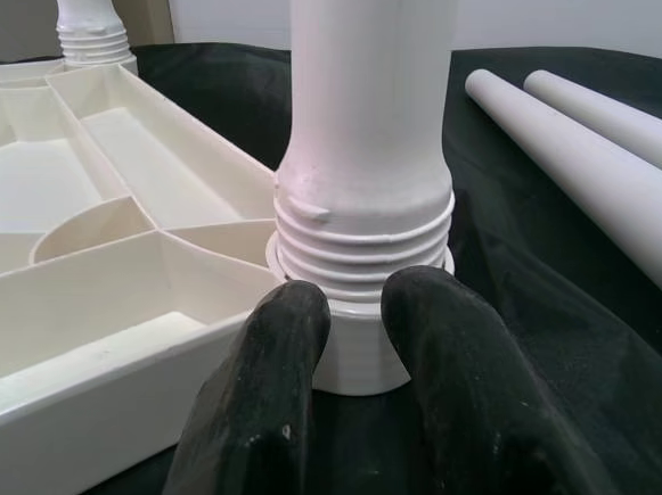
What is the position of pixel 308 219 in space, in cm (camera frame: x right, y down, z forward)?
(-0.5, -0.6, 10.0)

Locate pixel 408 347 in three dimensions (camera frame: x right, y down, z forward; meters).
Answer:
(0.014, 0.018, 0.084)

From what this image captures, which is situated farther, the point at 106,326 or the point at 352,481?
the point at 106,326

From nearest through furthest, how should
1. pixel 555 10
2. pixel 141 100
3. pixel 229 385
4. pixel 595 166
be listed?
pixel 229 385 → pixel 595 166 → pixel 141 100 → pixel 555 10

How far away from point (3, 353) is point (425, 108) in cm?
12.8

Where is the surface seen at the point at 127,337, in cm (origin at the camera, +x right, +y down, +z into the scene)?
(-6.3, 2.8, 14.1)

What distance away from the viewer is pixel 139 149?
28.2 centimetres

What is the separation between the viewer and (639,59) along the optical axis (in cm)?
47.0

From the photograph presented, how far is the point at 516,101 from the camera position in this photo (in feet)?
0.967

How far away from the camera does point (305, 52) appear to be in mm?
88

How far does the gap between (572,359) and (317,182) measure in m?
0.086

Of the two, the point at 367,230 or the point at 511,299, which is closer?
the point at 367,230

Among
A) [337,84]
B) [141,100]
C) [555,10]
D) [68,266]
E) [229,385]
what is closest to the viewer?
[229,385]

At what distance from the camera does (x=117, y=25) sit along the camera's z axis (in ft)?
1.060

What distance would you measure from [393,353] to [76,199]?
0.624ft

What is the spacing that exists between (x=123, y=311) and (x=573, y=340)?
134 mm

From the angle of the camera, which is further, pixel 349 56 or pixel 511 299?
pixel 511 299

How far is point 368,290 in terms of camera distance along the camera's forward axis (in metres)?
0.103

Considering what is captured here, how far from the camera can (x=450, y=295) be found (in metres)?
0.079

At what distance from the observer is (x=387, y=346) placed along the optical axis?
0.353 feet

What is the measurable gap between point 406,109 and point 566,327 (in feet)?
0.293

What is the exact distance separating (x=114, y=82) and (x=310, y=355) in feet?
1.067

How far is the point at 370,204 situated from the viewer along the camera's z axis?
0.315 ft
